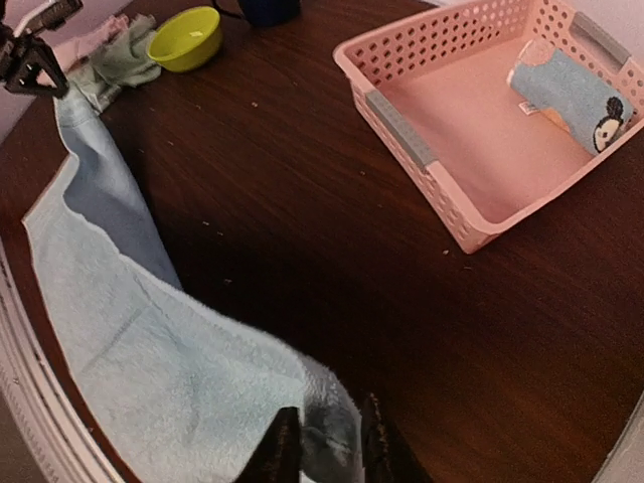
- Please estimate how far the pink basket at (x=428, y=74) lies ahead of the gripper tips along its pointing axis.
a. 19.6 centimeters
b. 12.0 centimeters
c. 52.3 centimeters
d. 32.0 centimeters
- d
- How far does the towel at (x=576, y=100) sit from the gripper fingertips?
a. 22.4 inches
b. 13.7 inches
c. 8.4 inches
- b
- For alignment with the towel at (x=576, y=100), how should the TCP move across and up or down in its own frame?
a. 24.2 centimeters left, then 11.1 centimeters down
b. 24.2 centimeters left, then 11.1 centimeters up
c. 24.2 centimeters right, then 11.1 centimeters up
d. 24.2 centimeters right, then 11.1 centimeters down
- c
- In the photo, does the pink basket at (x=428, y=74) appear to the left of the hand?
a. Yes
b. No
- b
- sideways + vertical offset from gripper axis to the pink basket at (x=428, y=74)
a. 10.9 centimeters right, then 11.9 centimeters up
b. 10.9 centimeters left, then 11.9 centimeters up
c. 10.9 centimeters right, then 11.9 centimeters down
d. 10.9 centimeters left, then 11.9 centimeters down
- a
